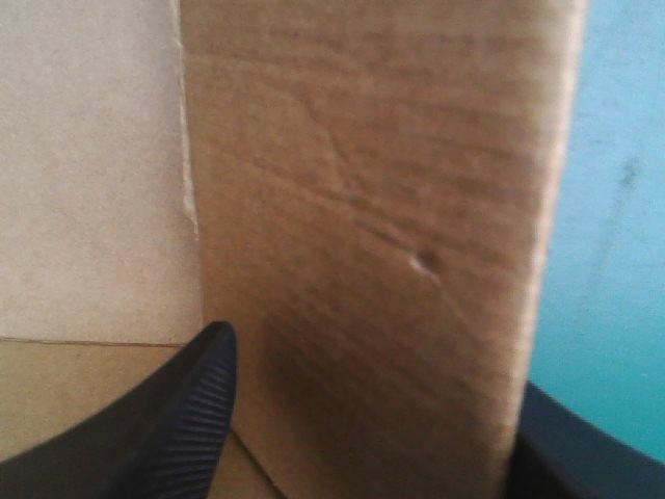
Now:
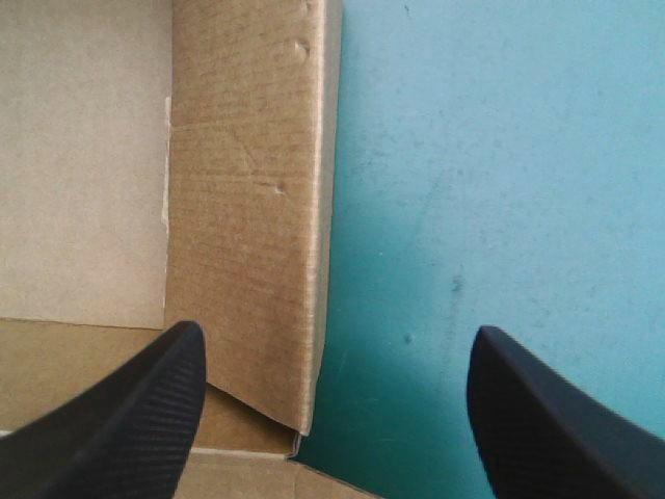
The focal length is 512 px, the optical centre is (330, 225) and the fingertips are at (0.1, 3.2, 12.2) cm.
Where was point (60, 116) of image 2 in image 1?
out of view
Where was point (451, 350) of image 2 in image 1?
[602, 268]
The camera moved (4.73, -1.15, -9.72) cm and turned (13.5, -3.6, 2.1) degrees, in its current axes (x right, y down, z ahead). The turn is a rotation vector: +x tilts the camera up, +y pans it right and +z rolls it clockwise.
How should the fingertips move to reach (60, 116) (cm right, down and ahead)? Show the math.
Same point in image 1: out of view, so can't triangulate
Estimated depth ≈ 27.1 cm
Right of the camera ≈ -14.1 cm
Down from the camera ≈ -5.7 cm
From the fingertips = (right, down, depth) − fingertips = (-14.1, -5.7, 27.1) − (0.1, 3.2, 12.2) = (-14.2, -8.9, 14.9) cm
Would closing now pinch that exact spot? no
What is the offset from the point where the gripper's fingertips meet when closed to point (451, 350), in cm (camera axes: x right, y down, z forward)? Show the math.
Same point in image 1: (602, 268)
Lens distortion: small
With the camera's turn undone = (602, 268) rotated by (-13.5, 3.6, -2.1) degrees = (663, 387)
Parallax in x = 663 − 451 = 212 px
Pixels from centre = 663 − 330 = 333 px
Depth = (focal length × move right − pixels from centre × move ahead) / parallax = (512 × 4.73 − 333 × (-9.72)) / 212 = (2421.76 − (-3236.76)) / 212 = 5658.52 / 212 = 26.7 cm
Right of the camera = (x − centre x) × depth / focal length = (451 − 330) × 26.7 / 512 = 6.3 cm
Down from the camera = (y − centre y) × depth / focal length = (350 − 225) × 26.7 / 512 = 6.5 cm
From the fingertips = (right, down, depth) − fingertips = (6.3, 6.5, 26.7) − (0.1, 3.2, 12.2) = (6.2, 3.3, 14.5) cm
Would closing now pinch that exact spot? no
